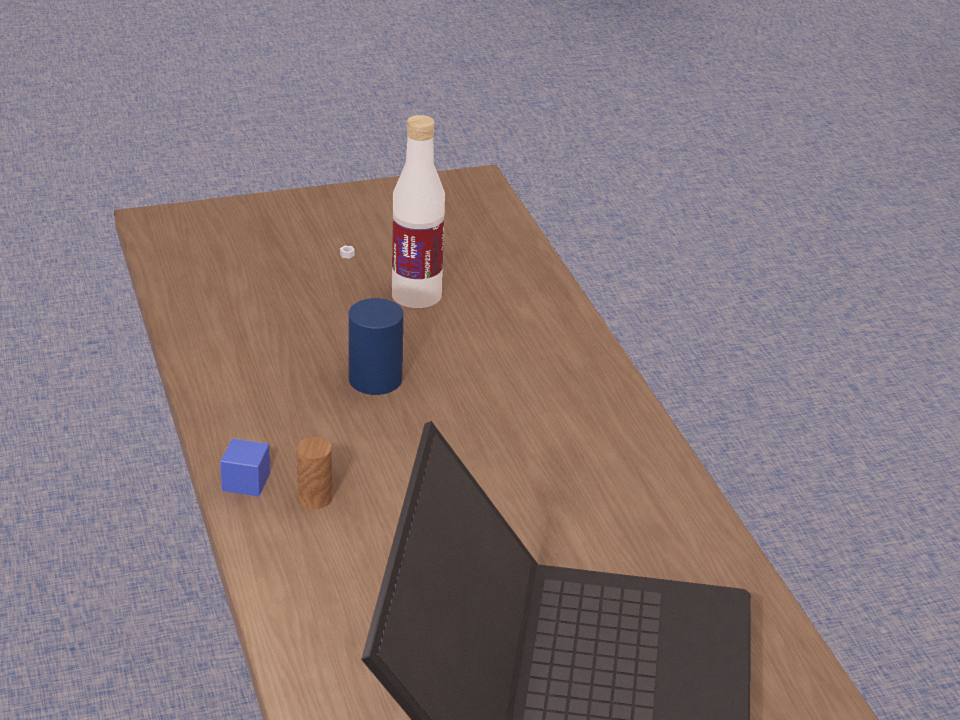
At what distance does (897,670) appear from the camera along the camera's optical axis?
8.531 feet

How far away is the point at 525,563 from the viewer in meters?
1.644

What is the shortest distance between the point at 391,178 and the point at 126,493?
2.829 feet

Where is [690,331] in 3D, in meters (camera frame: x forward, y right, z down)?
(3.341, 0.407, -0.055)

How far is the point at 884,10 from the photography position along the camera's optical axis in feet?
15.362

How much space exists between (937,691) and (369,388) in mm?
1140

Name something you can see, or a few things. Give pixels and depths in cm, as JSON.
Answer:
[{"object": "cube", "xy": [245, 467], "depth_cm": 173.4}, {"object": "bottle", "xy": [418, 221], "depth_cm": 198.7}]

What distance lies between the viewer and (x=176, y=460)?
294.7 centimetres

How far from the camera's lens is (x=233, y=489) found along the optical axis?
5.751ft

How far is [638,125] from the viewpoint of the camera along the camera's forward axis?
405.6 cm

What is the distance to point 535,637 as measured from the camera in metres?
1.584

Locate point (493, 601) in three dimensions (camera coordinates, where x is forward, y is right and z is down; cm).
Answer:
(155.5, 1.2, 21.7)

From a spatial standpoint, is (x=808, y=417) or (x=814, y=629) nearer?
(x=814, y=629)

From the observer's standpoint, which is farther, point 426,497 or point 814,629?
point 814,629

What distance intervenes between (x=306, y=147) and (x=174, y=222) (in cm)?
173.1

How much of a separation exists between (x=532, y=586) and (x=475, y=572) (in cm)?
11.0

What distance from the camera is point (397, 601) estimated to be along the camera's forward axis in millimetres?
1406

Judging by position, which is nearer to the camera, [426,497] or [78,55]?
[426,497]
